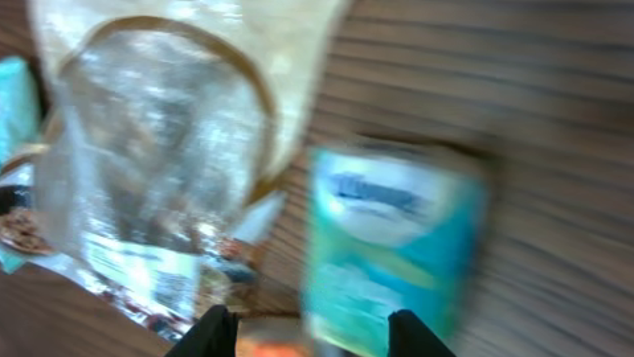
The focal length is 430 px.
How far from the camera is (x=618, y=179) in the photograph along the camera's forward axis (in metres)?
0.12

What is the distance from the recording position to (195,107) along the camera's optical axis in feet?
0.54

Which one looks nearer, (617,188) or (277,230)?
(617,188)

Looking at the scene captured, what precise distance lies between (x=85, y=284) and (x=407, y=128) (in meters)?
0.18

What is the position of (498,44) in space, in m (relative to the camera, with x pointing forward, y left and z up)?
(0.128, -0.055, 0.041)

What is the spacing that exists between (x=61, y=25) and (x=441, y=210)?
0.15 m

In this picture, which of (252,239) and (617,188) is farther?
(252,239)

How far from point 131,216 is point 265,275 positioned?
0.212 ft

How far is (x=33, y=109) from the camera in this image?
246 mm

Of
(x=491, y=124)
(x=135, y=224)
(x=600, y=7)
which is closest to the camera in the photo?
(x=600, y=7)

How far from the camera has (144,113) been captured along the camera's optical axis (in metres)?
0.17

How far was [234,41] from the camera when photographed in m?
0.15

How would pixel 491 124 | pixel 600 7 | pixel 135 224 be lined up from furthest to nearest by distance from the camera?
pixel 135 224 > pixel 491 124 > pixel 600 7

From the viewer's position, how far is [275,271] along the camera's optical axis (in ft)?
0.65

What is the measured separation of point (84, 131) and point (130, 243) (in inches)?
1.99

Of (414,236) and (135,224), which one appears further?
(135,224)

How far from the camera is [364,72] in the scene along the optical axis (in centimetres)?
15.2

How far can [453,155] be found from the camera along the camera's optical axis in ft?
0.47

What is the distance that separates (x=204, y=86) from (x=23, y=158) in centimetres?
12.0

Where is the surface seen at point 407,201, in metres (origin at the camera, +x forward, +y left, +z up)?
(0.125, -0.026, -0.007)

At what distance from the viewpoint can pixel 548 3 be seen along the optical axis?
119 mm

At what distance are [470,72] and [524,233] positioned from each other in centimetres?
5.5

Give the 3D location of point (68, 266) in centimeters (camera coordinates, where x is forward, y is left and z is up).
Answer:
(21.4, 12.4, -4.4)
